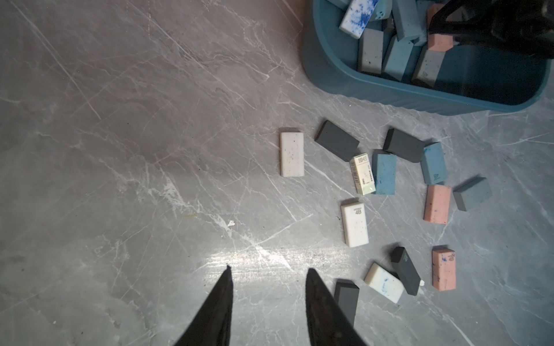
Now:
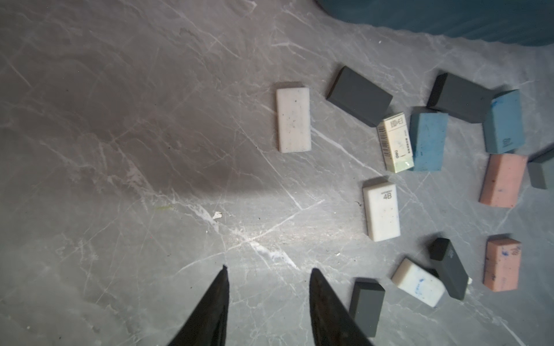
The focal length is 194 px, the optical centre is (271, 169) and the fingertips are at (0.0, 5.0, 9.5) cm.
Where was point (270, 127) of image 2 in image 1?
[274, 158]
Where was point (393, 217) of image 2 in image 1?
[362, 228]
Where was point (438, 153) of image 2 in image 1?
[391, 182]
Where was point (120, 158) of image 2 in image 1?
[160, 175]
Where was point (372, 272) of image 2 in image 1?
[349, 274]
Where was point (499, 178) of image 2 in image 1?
[434, 202]
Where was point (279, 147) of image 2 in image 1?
[281, 172]
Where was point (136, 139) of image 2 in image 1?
[175, 162]
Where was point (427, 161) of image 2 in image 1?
[384, 187]
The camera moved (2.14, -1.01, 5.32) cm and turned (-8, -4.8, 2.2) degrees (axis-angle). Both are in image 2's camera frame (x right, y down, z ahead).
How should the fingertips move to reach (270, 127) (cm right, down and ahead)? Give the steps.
In image 1: (274, 158)
Lens distortion: small
Without the rotation = (274, 158) rotated by (8, 4.8, -2.2) degrees = (290, 130)
Shift in x = 290 - 270 = 20 px
Pixels from centre = 290 - 271 = 19 px
Depth = (focal length * move right - pixels from centre * move ahead) / shift = (194 * 2.14 - 19 * 5.32) / 20 = (415.16 - 101.08) / 20 = 314.08 / 20 = 15.7 cm
Right of the camera ~ -0.1 cm
Down from the camera ~ -3.2 cm
From the fingertips = (right, down, depth) - fingertips = (-0.1, -3.2, 15.7) - (0.0, 5.0, 9.5) = (-0.1, -8.2, 6.2) cm
Is that point where the fingertips would close? no
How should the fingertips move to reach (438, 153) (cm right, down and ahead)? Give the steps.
In image 1: (391, 182)
Lens distortion: small
Without the rotation = (391, 182) rotated by (8, 4.8, -2.2) degrees = (415, 150)
Shift in x = 415 - 438 = -23 px
Pixels from centre = 415 - 271 = 144 px
Depth = (focal length * move right - pixels from centre * move ahead) / shift = (194 * 2.14 - 144 * 5.32) / (-23) = (415.16 - 766.08) / (-23) = -350.92 / (-23) = 15.3 cm
Right of the camera = (x - centre x) * depth / focal length = (438 - 271) * 15.3 / 194 = 13.2 cm
Down from the camera = (y - centre y) * depth / focal length = (153 - 169) * 15.3 / 194 = -1.3 cm
From the fingertips = (right, down, depth) - fingertips = (13.2, -1.3, 15.3) - (0.0, 5.0, 9.5) = (13.2, -6.3, 5.8) cm
Is that point where the fingertips would close? no
